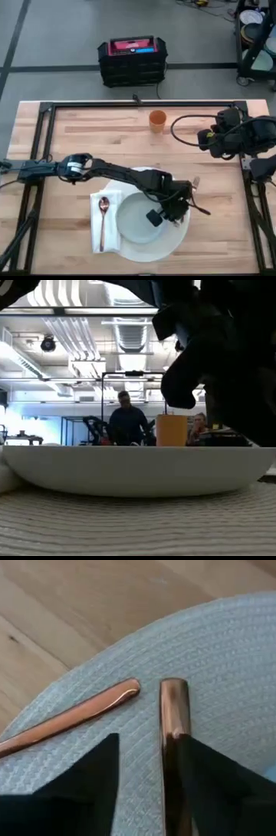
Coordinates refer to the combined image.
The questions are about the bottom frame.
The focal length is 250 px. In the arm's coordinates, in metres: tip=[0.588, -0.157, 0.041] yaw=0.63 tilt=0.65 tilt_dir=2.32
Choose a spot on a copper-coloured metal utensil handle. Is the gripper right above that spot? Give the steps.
Copper-coloured metal utensil handle: pixel (172, 725)
Spot straight below the gripper: (149, 747)
Error right in the picture ~ 0.011 m
Error up in the picture ~ 0.009 m
Picture right, in the arm's axes = (cos(yaw), sin(yaw)) = (cos(0.63), sin(0.63)) = (0.808, 0.589)
Picture up, in the arm's axes = (-sin(yaw), cos(yaw)) = (-0.589, 0.808)
Move = error right * picture right + error up * picture up = 0.011 * (0.808, 0.589) + 0.009 * (-0.589, 0.808) = (0.004, 0.014) m
Goal = tip + move = (0.588, -0.157) + (0.004, 0.014) = (0.592, -0.143) m
Length of the move = sqrt(0.004**2 + 0.014**2) = 0.015 m
Lined up (within 0.02 m)? 0.015 < 0.02, so yes
